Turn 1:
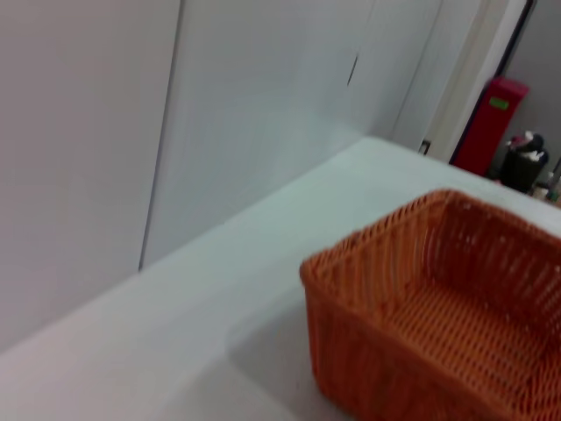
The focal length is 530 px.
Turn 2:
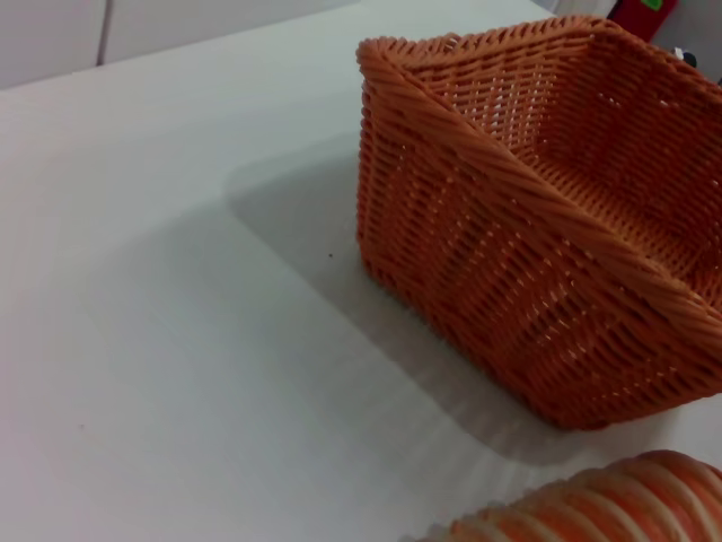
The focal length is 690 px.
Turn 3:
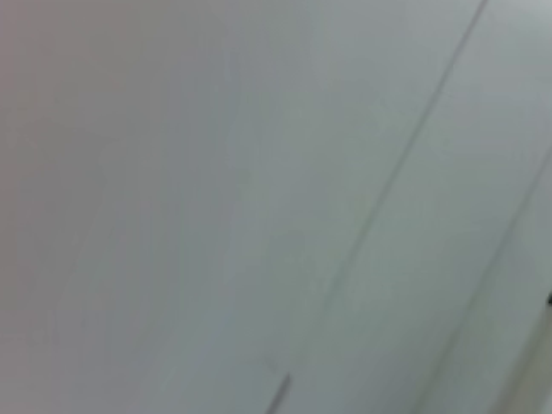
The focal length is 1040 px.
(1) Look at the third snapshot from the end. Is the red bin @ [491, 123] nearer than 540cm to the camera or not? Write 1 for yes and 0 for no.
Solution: 1
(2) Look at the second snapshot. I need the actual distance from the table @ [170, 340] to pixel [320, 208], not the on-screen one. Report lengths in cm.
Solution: The real-world distance between the table @ [170, 340] and pixel [320, 208] is approximately 12.4cm.
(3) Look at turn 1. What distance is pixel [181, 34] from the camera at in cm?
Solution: The depth of pixel [181, 34] is 38.0cm.
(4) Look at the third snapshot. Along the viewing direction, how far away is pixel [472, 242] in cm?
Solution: Pixel [472, 242] lies at roughly 85.8cm from the camera.
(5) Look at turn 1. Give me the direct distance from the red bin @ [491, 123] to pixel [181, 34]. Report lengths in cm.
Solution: The distance from the red bin @ [491, 123] to pixel [181, 34] is 294.0cm.
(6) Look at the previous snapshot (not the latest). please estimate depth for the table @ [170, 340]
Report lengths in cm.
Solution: The distance from the camera to the table @ [170, 340] is 25.7cm.
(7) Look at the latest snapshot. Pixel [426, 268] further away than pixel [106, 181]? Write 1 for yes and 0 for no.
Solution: 1
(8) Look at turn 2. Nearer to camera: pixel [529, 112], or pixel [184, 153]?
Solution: Between pixel [529, 112] and pixel [184, 153], the one that comes first in depth is pixel [184, 153].
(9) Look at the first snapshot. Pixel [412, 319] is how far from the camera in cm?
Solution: Looking through the camera, pixel [412, 319] is about 48.8cm away.
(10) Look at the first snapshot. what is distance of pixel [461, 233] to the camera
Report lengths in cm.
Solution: Pixel [461, 233] has a depth from the camera of 54.1cm.
